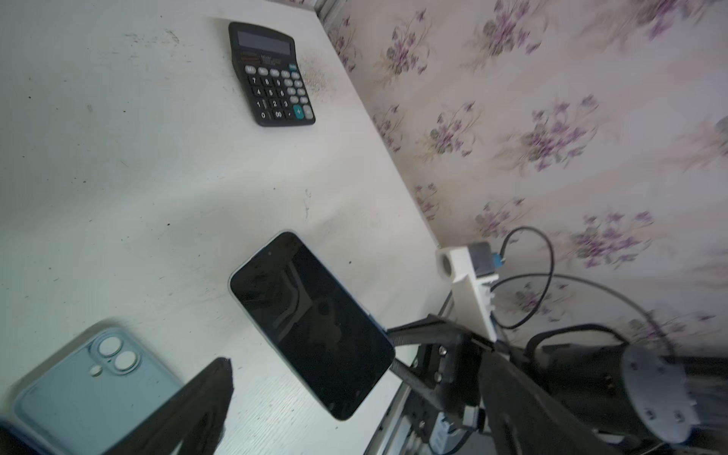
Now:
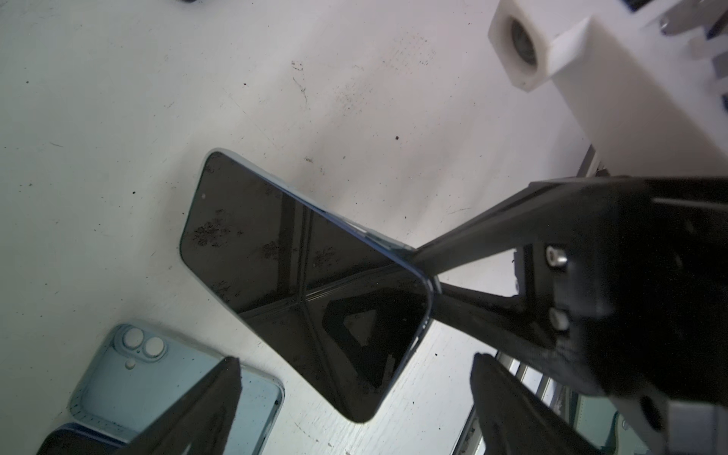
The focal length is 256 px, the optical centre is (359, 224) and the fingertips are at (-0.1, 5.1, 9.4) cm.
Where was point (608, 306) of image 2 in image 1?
[453, 378]
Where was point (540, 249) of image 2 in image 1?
[436, 347]
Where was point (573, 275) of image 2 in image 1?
[446, 360]
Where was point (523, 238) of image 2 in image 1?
[430, 340]
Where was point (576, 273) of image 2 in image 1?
[447, 359]
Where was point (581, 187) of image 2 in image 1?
[455, 327]
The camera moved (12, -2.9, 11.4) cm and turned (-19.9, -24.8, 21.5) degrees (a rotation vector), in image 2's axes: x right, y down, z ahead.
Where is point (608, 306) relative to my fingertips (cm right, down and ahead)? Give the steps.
Same point in image 1: (453, 378)
Lens distortion: small, but non-square pixels can throw off triangulation
Estimated depth ≈ 7.9 cm
Right of the camera ≈ 7.8 cm
Down from the camera ≈ 2.4 cm
Offset = (right, down, depth) - fingertips = (7.8, 2.4, 7.9) - (-0.1, 5.1, 9.4) = (7.9, -2.7, -1.5) cm
Would closing now pinch that exact spot? no
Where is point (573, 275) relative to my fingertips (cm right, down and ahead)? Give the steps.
Same point in image 1: (446, 360)
Lens distortion: small, but non-square pixels can throw off triangulation
Estimated depth ≈ 8.4 cm
Right of the camera = (x - centre x) * depth / focal length = (573 - 359) * 8.4 / 256 = 7.0 cm
Down from the camera = (y - centre y) * depth / focal length = (275 - 224) * 8.4 / 256 = 1.7 cm
Offset = (right, down, depth) - fingertips = (7.0, 1.7, 8.4) - (-0.1, 5.1, 9.4) = (7.1, -3.4, -1.0) cm
Would closing now pinch that exact spot? no
